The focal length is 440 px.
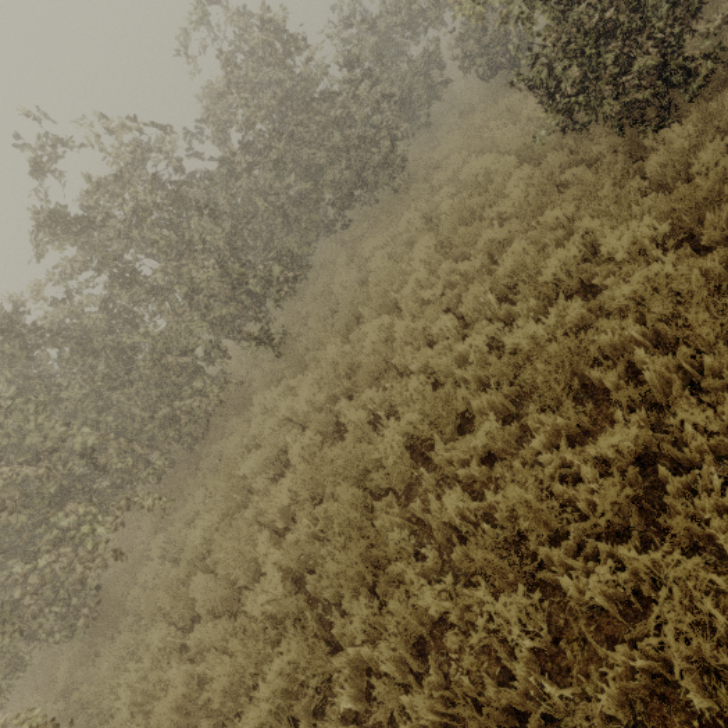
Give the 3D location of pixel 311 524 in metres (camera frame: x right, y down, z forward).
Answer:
(-0.77, 2.30, 6.49)

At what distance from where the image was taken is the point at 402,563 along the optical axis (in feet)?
16.0

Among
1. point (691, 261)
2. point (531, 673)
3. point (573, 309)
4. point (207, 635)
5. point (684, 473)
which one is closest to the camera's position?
point (531, 673)

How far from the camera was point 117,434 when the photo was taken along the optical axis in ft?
32.6

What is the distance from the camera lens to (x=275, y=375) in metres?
10.9

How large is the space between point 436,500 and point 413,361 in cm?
269

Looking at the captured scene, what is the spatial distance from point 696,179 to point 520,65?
9.47 meters

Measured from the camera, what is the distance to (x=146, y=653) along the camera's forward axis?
694 centimetres

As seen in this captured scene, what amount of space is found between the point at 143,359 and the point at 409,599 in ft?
25.6

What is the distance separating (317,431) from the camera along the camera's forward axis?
7598 millimetres

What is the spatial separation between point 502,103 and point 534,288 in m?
8.25

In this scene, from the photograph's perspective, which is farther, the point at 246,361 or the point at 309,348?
the point at 246,361

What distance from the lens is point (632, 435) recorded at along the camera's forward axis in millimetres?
4103

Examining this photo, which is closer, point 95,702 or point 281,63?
point 95,702

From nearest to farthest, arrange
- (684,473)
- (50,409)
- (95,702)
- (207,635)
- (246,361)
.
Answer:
(684,473), (207,635), (95,702), (50,409), (246,361)

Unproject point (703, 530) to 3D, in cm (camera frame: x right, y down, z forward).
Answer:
(246, 120, 343)

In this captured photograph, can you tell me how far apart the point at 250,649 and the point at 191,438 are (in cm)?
624

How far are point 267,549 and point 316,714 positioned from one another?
7.22 feet

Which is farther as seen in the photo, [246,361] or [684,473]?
[246,361]

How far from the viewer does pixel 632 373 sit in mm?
4902

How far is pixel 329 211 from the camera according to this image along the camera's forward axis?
18.4 metres

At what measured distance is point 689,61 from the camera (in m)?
6.77

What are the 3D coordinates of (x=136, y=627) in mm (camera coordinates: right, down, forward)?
(-3855, 4431, 7533)
